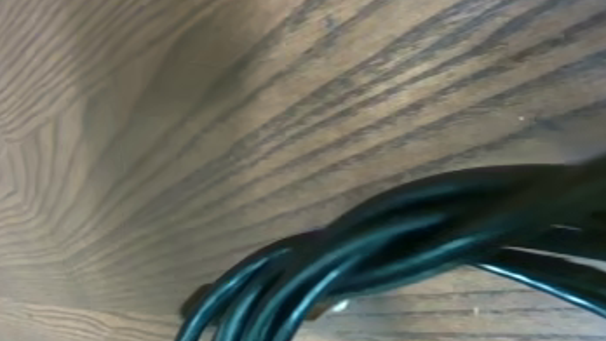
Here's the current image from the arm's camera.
the point at 242,16 camera depth: 0.169 metres
greater camera distance (the point at 14,188, the point at 206,195): The point at 14,188
depth reading for the point at 474,145: 0.137 metres
the point at 114,147 distance from lens: 0.257 metres
the point at 152,234 depth: 0.271 metres
the point at 14,300 observed depth: 0.539 metres
